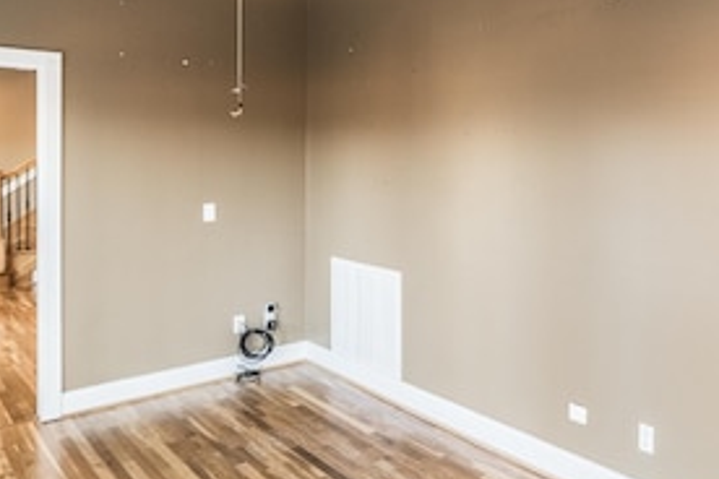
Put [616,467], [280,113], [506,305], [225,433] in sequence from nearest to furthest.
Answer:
1. [616,467]
2. [506,305]
3. [225,433]
4. [280,113]

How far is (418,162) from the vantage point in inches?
168

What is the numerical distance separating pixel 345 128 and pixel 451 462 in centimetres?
239

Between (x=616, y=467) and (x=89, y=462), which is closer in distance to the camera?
(x=616, y=467)

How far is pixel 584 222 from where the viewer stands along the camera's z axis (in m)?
3.13

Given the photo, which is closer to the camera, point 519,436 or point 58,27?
point 519,436

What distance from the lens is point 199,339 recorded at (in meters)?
5.22

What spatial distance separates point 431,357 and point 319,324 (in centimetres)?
136

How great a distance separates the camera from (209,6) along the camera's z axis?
16.3 ft

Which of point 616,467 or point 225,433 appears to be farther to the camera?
point 225,433

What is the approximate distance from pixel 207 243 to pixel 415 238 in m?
1.60

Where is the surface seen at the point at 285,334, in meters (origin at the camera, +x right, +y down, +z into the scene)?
(-0.48, 0.68, 5.54)

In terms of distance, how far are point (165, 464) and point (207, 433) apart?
39 centimetres

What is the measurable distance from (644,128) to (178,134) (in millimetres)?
3295

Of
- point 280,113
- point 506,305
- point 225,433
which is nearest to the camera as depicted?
point 506,305

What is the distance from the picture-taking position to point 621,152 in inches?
114

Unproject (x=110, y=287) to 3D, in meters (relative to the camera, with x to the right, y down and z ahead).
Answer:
(-1.50, 0.26, 4.90)

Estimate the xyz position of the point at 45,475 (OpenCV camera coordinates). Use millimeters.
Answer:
(-1463, 1118, 4008)

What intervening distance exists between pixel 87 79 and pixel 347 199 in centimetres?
178

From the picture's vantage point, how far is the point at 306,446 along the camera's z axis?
409 centimetres

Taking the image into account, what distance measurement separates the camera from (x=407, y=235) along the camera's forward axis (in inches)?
175

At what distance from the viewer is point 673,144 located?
2.63 meters

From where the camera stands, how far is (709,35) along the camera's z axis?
2.42m
